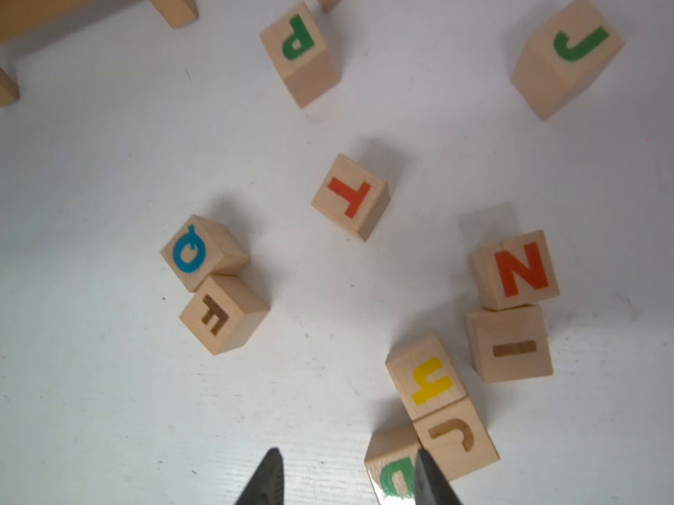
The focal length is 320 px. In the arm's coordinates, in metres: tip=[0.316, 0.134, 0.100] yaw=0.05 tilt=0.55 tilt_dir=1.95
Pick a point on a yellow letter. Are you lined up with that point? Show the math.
Yellow letter: at (428, 380)
Spot straight below the gripper: (382, 388)
Gap right in the image: about 0.025 m
Gap up in the image: about 0.012 m
Image right, in the arm's axes = (cos(yaw), sin(yaw)) = (cos(0.05), sin(0.05)) = (0.999, 0.050)
Image up, in the arm's axes = (-sin(yaw), cos(yaw)) = (-0.050, 0.999)
Move = gap right * image right + gap up * image up = 0.025 * (0.999, 0.050) + 0.012 * (-0.050, 0.999) = (0.024, 0.013) m
Target = tip + move = (0.316, 0.134) + (0.024, 0.013) = (0.340, 0.147) m
Length of the move = sqrt(0.024^2 + 0.013^2) = 0.027 m
Lined up (within 0.02 m)? 0.027 >= 0.02, so no
